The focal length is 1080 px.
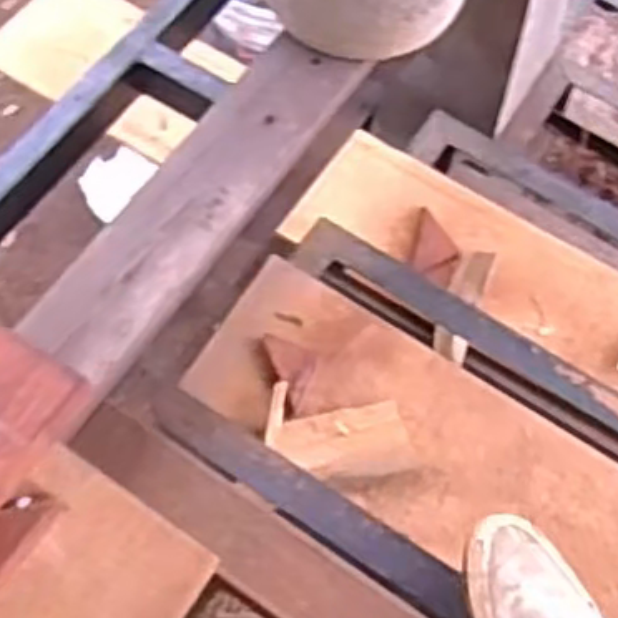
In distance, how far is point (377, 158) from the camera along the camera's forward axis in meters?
1.350

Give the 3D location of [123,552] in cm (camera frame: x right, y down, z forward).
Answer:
(-13.1, 17.2, 80.0)

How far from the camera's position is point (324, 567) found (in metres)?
0.894

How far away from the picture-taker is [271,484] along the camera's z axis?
98.0 centimetres

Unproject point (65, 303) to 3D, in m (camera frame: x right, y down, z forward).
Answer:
(-0.197, -0.006, 0.898)

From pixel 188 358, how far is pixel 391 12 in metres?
0.416

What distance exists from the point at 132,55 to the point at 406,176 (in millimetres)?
433

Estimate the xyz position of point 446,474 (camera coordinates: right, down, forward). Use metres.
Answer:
(0.137, 0.162, 1.086)

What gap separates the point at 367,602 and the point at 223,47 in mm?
909

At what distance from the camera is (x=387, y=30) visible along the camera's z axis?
94.1 centimetres

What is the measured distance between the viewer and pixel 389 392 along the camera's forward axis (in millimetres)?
1117

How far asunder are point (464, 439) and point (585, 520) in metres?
0.141

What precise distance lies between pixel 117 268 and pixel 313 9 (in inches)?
10.81

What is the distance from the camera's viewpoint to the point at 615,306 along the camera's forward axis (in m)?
1.284

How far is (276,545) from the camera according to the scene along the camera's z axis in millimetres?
905

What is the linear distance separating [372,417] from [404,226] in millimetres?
318

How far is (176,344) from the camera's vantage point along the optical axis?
1.116m

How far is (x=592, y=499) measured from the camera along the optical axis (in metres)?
1.080
